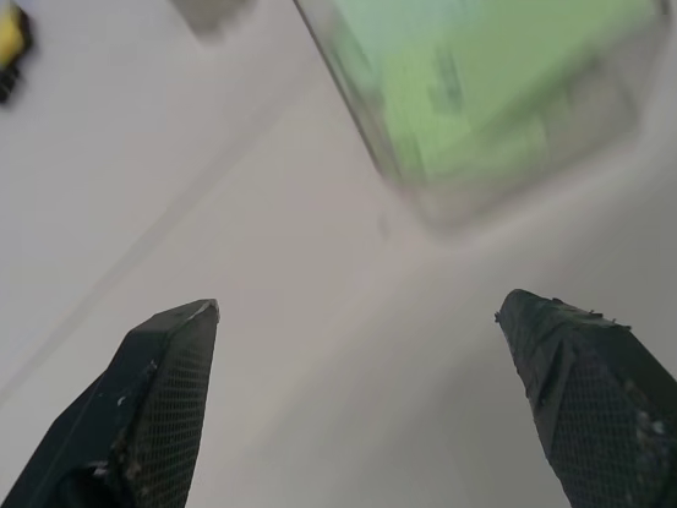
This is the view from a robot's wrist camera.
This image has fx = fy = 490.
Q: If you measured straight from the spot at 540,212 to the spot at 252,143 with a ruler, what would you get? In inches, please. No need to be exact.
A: 7in
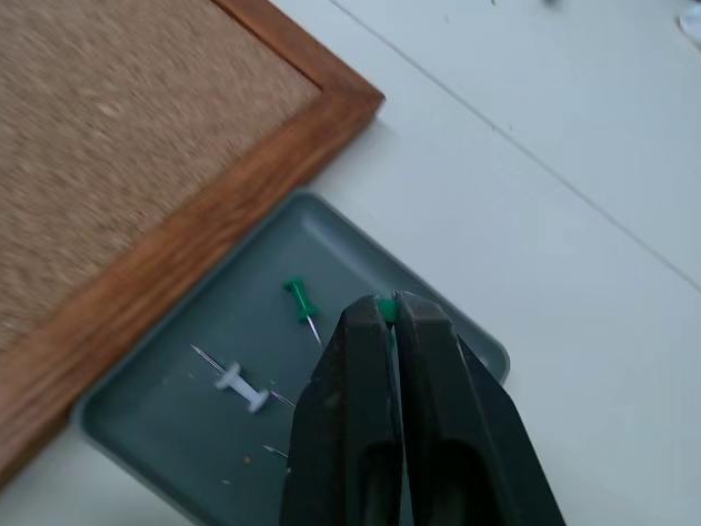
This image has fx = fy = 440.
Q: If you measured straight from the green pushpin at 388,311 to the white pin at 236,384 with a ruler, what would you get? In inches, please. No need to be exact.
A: 2in
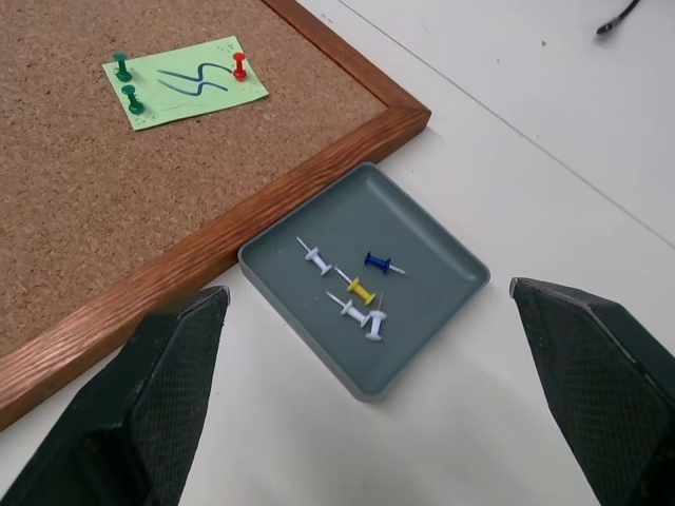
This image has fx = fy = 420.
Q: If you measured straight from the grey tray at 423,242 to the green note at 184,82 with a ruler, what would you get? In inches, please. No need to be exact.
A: 6in
